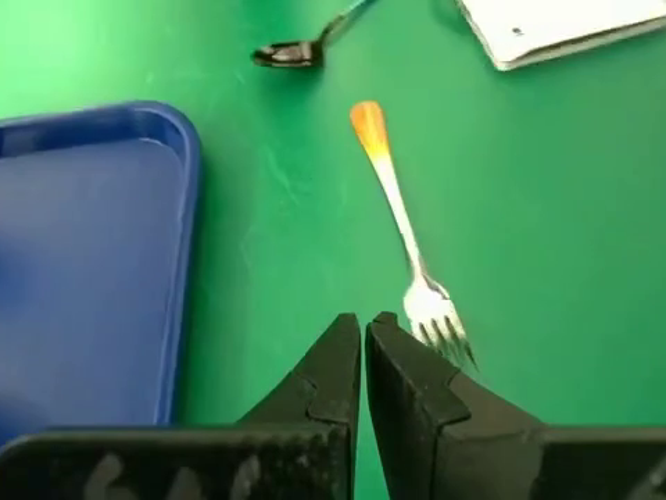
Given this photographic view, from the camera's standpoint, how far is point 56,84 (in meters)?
0.381

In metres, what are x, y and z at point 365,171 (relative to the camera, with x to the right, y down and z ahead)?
(0.021, -0.052, 0.299)

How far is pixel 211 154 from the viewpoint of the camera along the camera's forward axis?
32.2 centimetres

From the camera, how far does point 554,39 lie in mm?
312

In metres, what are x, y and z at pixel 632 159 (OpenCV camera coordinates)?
(0.182, -0.055, 0.276)

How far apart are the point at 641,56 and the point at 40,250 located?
432 mm

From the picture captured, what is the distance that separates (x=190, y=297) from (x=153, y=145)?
0.130 m

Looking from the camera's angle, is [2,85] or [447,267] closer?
[447,267]

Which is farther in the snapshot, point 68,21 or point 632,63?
point 68,21

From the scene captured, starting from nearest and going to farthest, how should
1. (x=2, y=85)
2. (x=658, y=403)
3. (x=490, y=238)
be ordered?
(x=658, y=403)
(x=490, y=238)
(x=2, y=85)

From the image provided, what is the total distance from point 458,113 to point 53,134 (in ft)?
0.978

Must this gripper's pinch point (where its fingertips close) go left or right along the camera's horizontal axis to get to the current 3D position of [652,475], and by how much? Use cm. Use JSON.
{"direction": "right", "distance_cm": 1.9}

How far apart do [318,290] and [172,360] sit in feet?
0.294

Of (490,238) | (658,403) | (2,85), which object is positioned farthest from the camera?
(2,85)

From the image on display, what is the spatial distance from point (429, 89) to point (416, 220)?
10.7 centimetres

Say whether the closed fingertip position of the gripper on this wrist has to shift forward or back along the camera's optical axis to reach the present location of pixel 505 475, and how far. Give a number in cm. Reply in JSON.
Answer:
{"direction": "back", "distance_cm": 6.8}

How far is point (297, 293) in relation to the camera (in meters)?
0.267

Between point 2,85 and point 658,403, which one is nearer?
point 658,403

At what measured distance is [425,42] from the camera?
34.2 centimetres

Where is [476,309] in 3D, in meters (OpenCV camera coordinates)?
(0.079, 0.033, 0.249)

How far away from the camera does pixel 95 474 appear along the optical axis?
0.113 feet

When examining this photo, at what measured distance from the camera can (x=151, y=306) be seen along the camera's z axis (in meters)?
0.273

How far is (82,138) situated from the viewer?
334 mm

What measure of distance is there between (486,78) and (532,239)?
0.128 meters

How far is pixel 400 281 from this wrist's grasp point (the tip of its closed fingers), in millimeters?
156

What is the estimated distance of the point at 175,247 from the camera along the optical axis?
10.49 inches

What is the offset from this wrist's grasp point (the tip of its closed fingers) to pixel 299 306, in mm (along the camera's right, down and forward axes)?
(-27, 13, 154)
